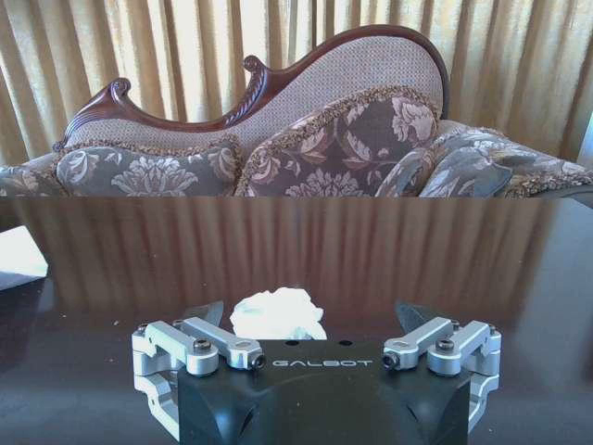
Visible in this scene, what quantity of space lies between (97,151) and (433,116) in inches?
49.13

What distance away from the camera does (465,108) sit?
2.056m

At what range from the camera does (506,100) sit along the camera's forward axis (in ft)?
6.602

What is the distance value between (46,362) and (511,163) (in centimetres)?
101.2

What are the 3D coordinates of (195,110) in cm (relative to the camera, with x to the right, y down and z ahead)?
(-55.6, -65.2, 205.9)

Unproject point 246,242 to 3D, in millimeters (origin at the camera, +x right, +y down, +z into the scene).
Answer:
(-43, 16, 339)

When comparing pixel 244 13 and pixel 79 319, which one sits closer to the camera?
pixel 79 319

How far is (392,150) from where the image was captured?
1.281m

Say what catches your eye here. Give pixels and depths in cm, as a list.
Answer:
- white scrap (279, 312): 20.7 cm
- table (519, 279): 28.2 cm

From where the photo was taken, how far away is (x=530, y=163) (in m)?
0.876

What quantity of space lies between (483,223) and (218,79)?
1.917m

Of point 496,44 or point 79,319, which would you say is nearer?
point 79,319

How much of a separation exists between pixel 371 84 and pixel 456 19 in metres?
0.881

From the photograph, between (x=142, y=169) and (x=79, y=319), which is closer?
(x=79, y=319)

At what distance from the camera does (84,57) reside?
6.491ft

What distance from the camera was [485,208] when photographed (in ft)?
1.337

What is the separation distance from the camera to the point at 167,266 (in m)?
0.299

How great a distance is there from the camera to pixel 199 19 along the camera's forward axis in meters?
1.869
